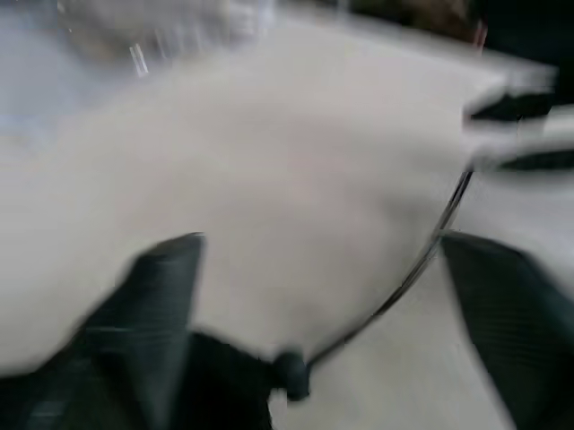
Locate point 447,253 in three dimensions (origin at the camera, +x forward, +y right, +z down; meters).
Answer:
(0.098, 0.044, 0.010)

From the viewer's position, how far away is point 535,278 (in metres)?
0.07

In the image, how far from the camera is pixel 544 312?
63mm

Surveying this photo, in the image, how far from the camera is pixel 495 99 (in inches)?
9.54

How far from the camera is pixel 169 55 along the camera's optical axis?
418mm

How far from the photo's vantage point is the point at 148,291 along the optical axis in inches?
2.61

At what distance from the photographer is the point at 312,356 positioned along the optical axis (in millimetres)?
167

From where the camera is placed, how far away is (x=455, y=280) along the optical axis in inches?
3.69

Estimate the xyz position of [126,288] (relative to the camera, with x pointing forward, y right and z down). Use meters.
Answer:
(0.067, -0.031, 0.014)

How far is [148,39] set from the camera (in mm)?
430

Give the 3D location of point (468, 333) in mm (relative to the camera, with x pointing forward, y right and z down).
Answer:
(86, 44, 29)

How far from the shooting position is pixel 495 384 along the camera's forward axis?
7.5cm
